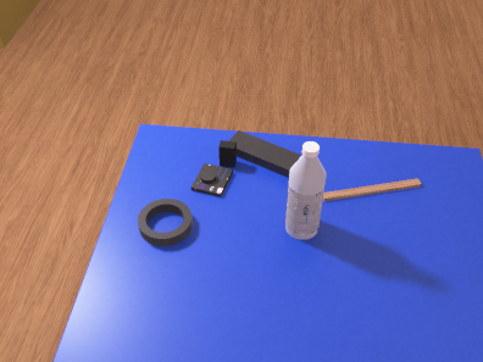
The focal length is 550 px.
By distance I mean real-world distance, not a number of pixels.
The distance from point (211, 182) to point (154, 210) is 5.6 inches.
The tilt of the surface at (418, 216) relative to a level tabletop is 0 deg.
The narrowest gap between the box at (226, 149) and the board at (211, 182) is 0.4 inches.
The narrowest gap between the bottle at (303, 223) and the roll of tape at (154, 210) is 7.5 inches.
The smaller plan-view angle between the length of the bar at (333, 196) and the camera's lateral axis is 11 deg.
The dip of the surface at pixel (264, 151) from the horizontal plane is 1 deg.
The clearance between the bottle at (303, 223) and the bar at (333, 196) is 2.1 inches.
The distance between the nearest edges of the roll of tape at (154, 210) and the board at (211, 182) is 2.2 inches.
